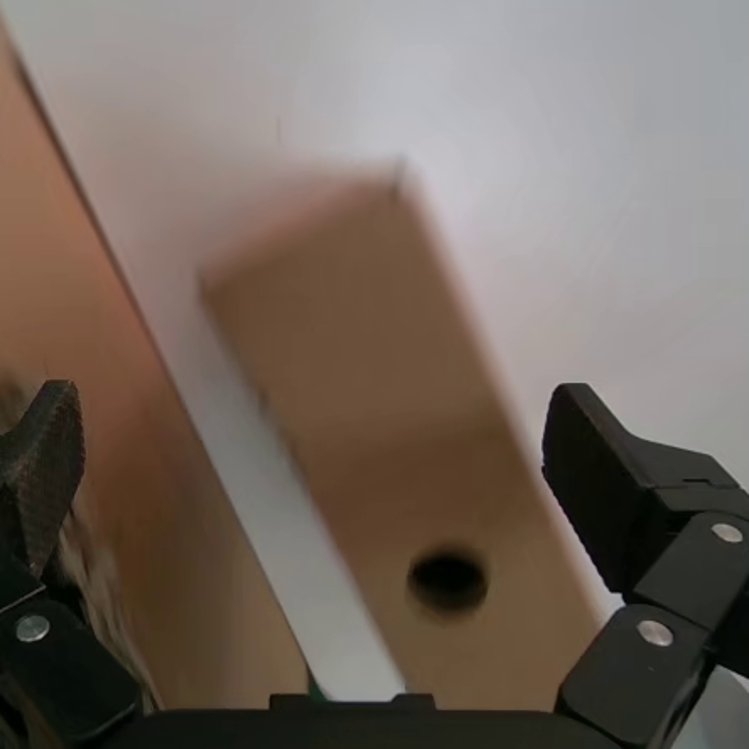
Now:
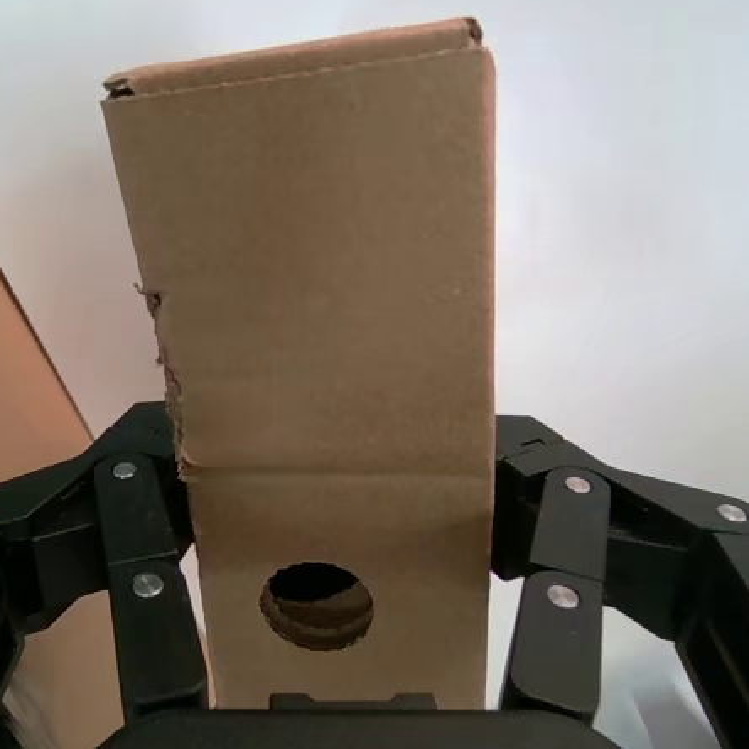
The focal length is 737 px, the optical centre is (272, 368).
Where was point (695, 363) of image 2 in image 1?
out of view
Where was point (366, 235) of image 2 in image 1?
moved
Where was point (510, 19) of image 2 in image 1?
out of view
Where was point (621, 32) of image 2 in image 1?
out of view
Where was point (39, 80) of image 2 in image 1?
out of view
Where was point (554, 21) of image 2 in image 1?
out of view
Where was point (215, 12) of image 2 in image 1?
out of view
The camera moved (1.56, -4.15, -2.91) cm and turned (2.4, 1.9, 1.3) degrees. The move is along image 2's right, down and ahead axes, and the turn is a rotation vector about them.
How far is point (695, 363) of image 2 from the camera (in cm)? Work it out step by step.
In image 1: out of view, so can't triangulate
Depth by eye ≈ 39.4 cm
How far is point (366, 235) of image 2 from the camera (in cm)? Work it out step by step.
In image 1: it moved, so can't triangulate
Depth by eye ≈ 10.7 cm
